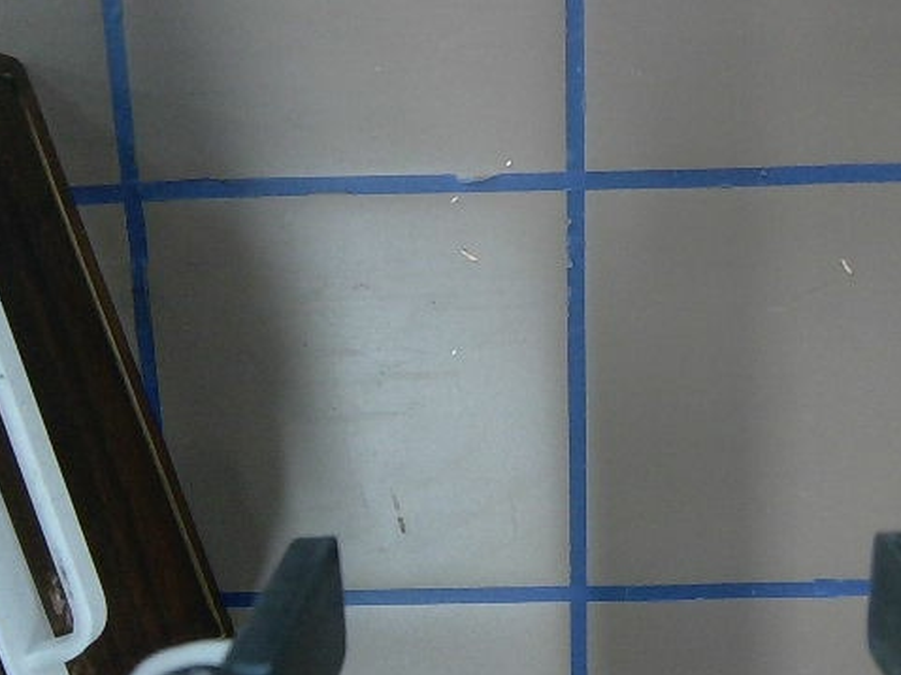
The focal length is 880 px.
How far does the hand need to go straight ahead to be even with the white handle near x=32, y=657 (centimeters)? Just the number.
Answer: 15
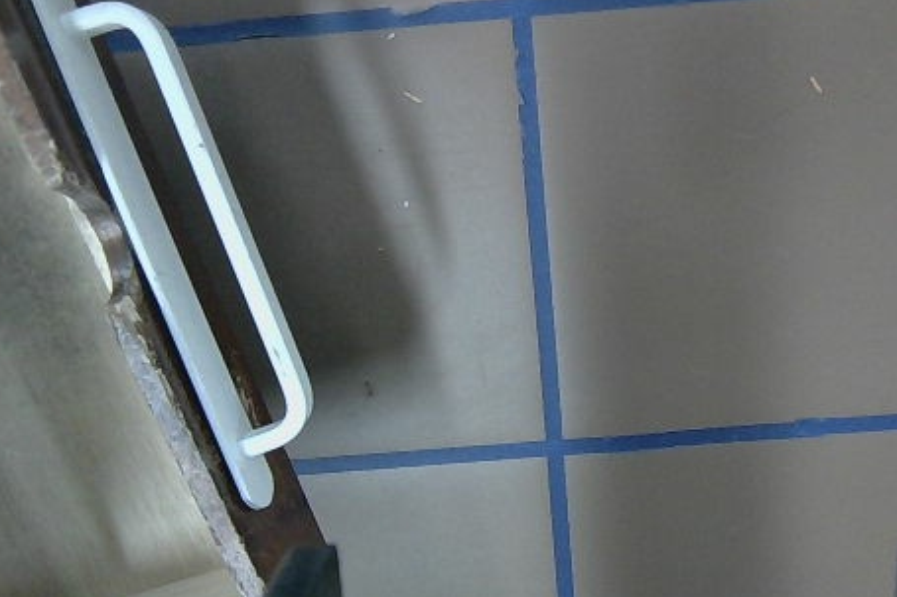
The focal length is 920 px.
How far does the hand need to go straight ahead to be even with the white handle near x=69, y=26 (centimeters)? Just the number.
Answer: 17
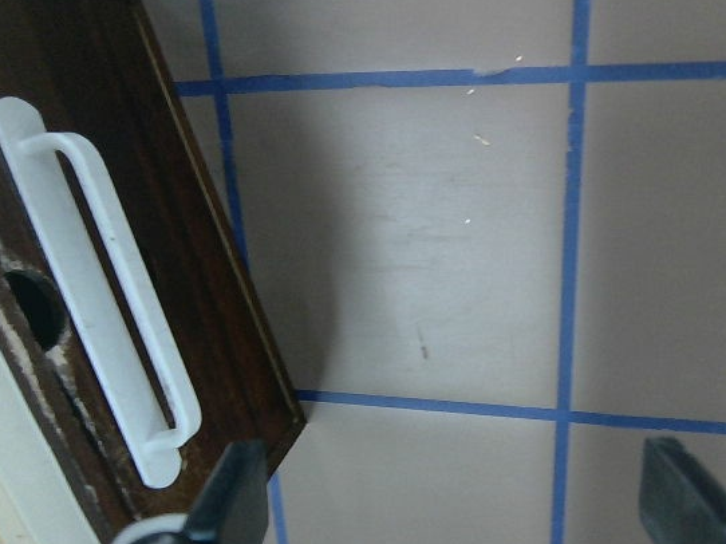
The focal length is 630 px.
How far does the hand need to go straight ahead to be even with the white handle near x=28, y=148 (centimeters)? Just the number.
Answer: 14
